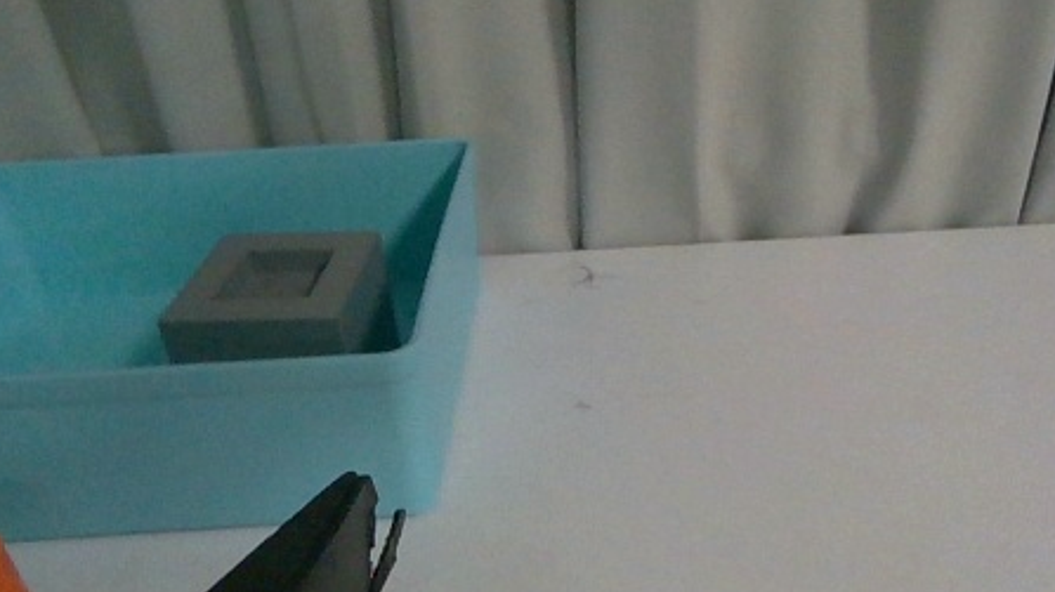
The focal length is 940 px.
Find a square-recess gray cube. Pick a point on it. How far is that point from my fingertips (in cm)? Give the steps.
Where the fingertips would meet: at (717, 481), depth ~ 10.0 cm
Square-recess gray cube: at (282, 293), depth ~ 48.7 cm
Ahead = object depth - fingertip depth = 48.7 - 10.0 = 38.7 cm
Right of the fingertips ~ -19.6 cm
Down from the fingertips ~ -1.1 cm
Straight-line distance = sqrt(ahead**2 + right**2 + down**2) = sqrt(38.7**2 + (-19.6)**2 + (-1.1)**2) = 43.4 cm
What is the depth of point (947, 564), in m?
0.43
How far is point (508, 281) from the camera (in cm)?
65.0
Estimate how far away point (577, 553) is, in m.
0.44
